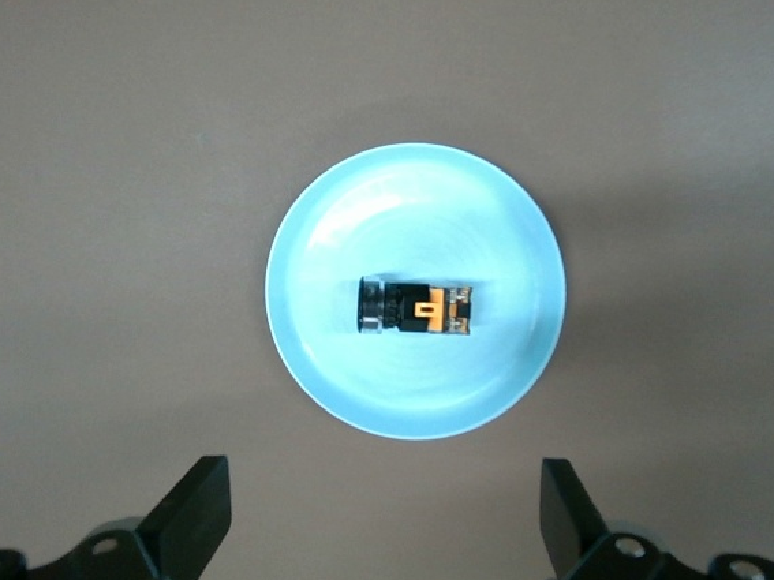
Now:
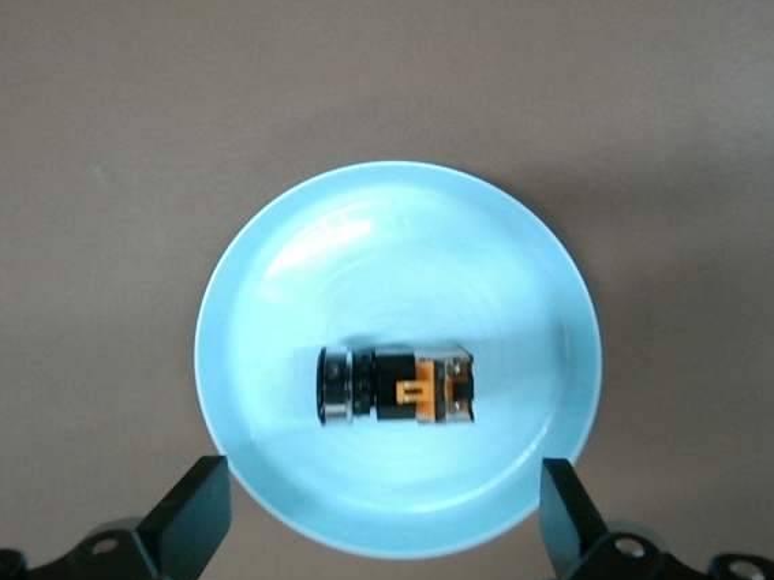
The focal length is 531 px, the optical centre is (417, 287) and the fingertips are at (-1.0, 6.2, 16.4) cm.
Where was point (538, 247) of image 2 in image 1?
[525, 216]
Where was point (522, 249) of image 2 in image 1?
[512, 217]
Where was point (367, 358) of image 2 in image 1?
[395, 286]
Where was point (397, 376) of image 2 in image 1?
[416, 298]
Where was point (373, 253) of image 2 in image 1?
[402, 211]
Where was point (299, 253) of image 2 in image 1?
[346, 209]
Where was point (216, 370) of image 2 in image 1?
[279, 293]
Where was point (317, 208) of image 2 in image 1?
[362, 175]
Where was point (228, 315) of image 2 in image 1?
[291, 252]
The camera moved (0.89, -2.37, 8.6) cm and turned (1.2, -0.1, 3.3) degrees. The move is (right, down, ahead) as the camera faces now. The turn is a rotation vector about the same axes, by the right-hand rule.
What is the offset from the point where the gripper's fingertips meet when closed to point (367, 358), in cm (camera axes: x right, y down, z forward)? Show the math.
Same point in image 1: (395, 286)
Lens distortion: small
Corrected for the turn = (395, 286) rotated by (-1.2, 0.1, -3.3) degrees = (396, 298)
Shift in y = 298 - 358 = -60 px
Pixels from centre = 298 - 287 = 11 px
Depth = (focal length * move down - pixels from centre * move ahead) / shift = (531 * (-2.37) - 11 * 8.6) / (-60) = (-1258.47 - 94.6) / (-60) = -1353.07 / (-60) = 22.6 cm
Right of the camera = (x - centre x) * depth / focal length = (367 - 417) * 22.6 / 531 = -2.1 cm
Down from the camera = (y - centre y) * depth / focal length = (358 - 287) * 22.6 / 531 = 3.0 cm
Offset = (right, down, depth) - fingertips = (-2.1, 3.0, 22.6) - (-1.0, 6.2, 16.4) = (-1.1, -3.2, 6.2) cm
Between the fingers? no
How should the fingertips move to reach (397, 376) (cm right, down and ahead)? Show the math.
Same point in image 1: (416, 298)
Lens distortion: small
Corrected for the turn = (416, 298) rotated by (-1.2, 0.1, -3.3) degrees = (418, 309)
Shift in y = 309 - 376 = -67 px
Pixels from centre = 309 - 287 = 22 px
Depth = (focal length * move down - pixels from centre * move ahead) / shift = (531 * (-2.37) - 22 * 8.6) / (-67) = (-1258.47 - 189.2) / (-67) = -1447.67 / (-67) = 21.6 cm
Right of the camera = (x - centre x) * depth / focal length = (397 - 417) * 21.6 / 531 = -0.8 cm
Down from the camera = (y - centre y) * depth / focal length = (376 - 287) * 21.6 / 531 = 3.6 cm
Offset = (right, down, depth) - fingertips = (-0.8, 3.6, 21.6) - (-1.0, 6.2, 16.4) = (0.2, -2.6, 5.2) cm
Between the fingers? no
